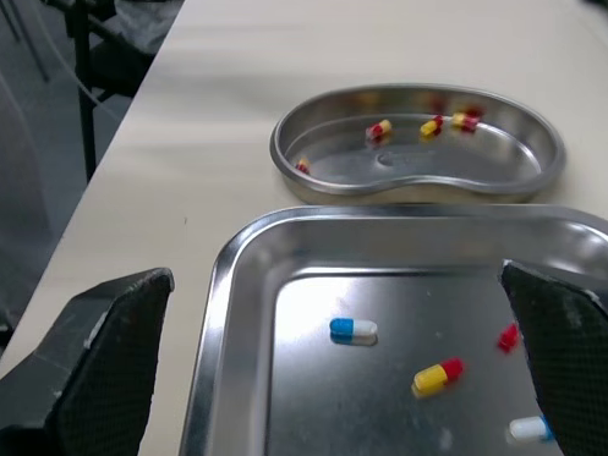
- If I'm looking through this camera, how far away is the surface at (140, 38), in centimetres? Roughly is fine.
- Approximately 117 cm.
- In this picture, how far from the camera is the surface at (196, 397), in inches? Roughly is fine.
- Approximately 7 in.
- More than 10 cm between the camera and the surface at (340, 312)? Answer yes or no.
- Yes.
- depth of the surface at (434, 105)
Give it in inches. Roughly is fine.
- Approximately 14 in.
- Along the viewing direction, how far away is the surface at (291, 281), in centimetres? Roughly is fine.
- Approximately 25 cm.
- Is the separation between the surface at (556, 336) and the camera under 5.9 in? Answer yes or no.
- Yes.
